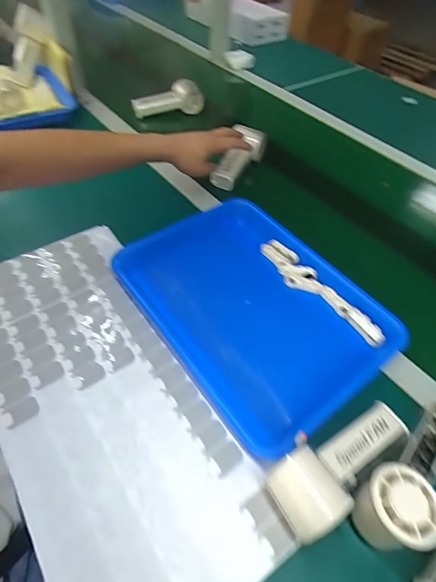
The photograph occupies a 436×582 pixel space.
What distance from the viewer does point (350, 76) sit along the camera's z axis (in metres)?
0.985

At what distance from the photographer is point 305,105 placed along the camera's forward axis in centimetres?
88.8

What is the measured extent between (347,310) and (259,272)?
137 mm

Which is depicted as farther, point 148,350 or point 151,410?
point 148,350

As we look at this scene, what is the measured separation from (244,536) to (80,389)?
221mm

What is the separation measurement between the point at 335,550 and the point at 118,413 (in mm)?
244

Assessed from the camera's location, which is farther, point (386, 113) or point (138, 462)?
point (386, 113)

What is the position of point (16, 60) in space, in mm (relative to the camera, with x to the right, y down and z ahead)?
(-486, -555, 835)

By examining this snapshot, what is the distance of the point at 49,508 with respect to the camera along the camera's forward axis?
31.4 cm

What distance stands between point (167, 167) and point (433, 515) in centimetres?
59.2

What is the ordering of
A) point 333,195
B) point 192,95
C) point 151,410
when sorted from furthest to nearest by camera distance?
1. point 192,95
2. point 333,195
3. point 151,410

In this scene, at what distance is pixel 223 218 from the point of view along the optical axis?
545 mm

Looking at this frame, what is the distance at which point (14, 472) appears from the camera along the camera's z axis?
33.2cm

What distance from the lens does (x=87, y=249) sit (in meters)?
0.513

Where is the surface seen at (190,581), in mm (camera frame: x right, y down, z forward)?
(-23, 243, 290)

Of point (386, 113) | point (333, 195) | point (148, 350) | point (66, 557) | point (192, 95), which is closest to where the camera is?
point (66, 557)

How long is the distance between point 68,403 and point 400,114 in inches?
41.87

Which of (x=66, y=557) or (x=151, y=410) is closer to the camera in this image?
(x=66, y=557)

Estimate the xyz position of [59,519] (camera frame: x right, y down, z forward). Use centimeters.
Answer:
(-14.2, 20.4, 30.9)

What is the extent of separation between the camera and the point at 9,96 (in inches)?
27.73

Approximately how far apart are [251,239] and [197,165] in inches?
6.11

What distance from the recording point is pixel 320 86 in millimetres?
948

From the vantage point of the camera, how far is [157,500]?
1.059ft
